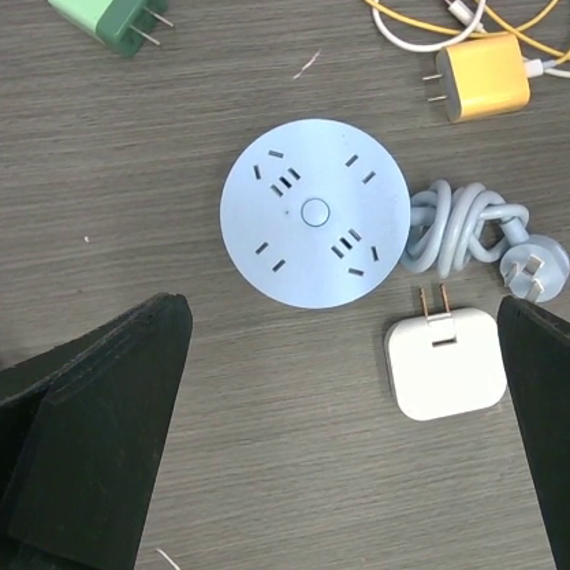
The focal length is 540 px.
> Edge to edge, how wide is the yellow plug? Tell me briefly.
46 millimetres wide.
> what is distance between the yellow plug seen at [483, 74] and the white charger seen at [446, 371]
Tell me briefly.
Straight line: 167 millimetres.
